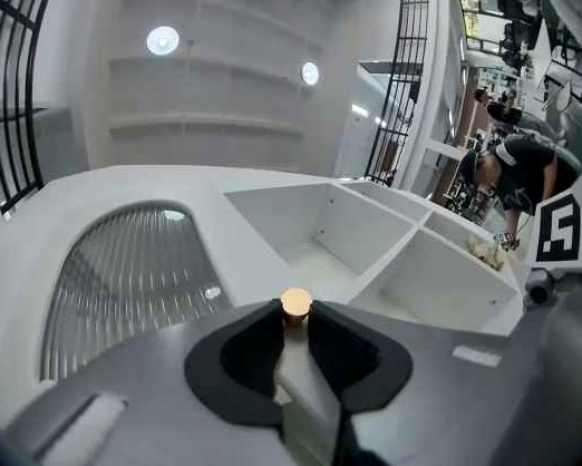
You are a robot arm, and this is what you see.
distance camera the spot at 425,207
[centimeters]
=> 54.7 centimeters.
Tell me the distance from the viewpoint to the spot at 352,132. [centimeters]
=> 468.1 centimeters.
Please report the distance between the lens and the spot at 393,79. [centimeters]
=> 273.3 centimeters.
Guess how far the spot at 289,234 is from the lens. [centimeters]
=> 55.5 centimeters.
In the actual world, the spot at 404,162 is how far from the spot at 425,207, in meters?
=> 3.635 meters.
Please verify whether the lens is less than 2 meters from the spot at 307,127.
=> Nope.
